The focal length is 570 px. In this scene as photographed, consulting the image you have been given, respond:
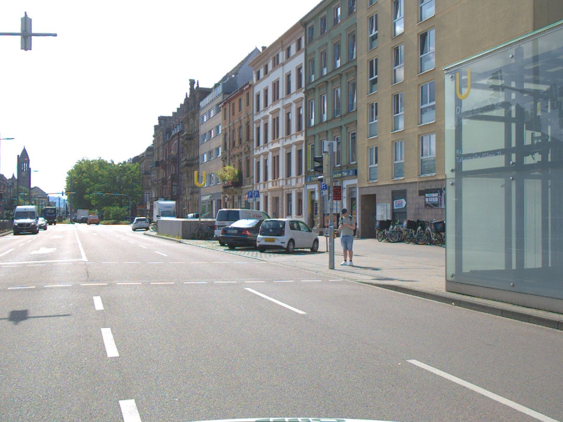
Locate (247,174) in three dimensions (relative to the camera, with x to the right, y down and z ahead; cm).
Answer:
(-377, -389, 6334)

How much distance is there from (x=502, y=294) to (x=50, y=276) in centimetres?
988

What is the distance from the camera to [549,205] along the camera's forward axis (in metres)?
9.12

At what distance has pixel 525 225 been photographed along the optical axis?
9.58 meters

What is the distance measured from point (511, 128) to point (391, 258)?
484 inches

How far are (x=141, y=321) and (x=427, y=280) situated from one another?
23.7 ft

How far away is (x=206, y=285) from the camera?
12.1m

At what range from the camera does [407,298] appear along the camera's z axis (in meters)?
10.7

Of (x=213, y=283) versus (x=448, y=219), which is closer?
(x=448, y=219)

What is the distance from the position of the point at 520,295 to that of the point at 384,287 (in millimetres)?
3336

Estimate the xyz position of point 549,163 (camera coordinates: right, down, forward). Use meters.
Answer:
(4.27, -0.72, 9.15)

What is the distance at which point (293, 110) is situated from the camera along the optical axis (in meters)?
50.2

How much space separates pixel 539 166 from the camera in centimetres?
929

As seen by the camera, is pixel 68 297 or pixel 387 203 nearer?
pixel 68 297

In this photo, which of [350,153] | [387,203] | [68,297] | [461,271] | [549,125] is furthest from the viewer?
[350,153]

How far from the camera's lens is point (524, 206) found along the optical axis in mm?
9608

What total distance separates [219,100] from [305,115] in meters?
30.3

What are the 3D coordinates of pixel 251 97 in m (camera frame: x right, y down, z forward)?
(-3.28, -11.76, 61.76)

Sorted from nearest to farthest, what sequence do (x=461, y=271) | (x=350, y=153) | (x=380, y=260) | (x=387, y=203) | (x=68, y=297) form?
(x=68, y=297) → (x=461, y=271) → (x=380, y=260) → (x=387, y=203) → (x=350, y=153)

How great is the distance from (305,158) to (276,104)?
8.47 m

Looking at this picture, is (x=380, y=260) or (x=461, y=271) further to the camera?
(x=380, y=260)

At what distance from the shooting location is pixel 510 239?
9.87 meters

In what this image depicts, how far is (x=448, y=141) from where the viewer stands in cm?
1138
